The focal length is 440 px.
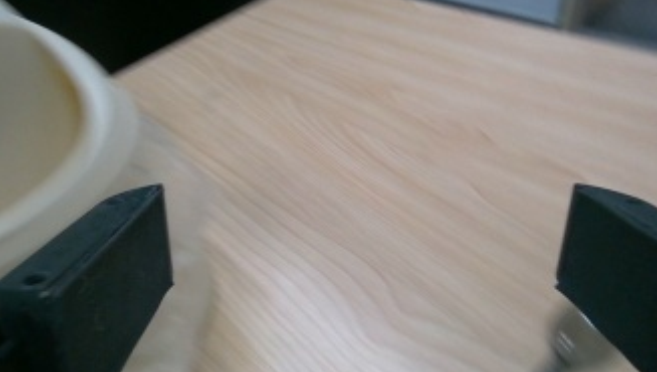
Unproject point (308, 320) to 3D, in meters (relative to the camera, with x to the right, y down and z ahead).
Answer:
(-0.012, 0.079, 0.260)

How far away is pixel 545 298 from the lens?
247 mm

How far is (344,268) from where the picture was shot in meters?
0.282

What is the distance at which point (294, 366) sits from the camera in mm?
242

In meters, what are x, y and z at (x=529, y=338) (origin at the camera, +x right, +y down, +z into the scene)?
(0.106, 0.081, 0.233)

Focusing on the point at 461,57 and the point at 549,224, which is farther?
the point at 461,57

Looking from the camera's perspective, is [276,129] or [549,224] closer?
[549,224]

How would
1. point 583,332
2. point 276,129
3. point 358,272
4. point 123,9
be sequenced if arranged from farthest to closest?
point 123,9
point 276,129
point 358,272
point 583,332

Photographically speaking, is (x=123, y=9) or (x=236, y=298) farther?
(x=123, y=9)

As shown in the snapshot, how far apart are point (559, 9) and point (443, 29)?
116.0 centimetres

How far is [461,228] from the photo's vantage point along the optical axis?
11.38 inches

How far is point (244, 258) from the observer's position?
29.9 cm

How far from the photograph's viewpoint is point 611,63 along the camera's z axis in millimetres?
387

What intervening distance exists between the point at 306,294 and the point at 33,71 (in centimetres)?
18.4

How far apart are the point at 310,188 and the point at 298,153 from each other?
0.144ft

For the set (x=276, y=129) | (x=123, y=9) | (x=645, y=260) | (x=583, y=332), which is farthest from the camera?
(x=123, y=9)

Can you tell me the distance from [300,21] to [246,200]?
308 mm

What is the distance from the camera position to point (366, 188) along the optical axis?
327mm

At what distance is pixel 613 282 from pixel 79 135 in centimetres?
18.8

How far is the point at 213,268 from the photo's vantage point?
0.298 meters

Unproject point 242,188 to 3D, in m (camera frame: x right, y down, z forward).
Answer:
(-0.069, 0.001, 0.348)

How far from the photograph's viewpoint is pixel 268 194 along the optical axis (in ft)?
1.112

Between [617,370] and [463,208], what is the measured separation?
0.406 feet
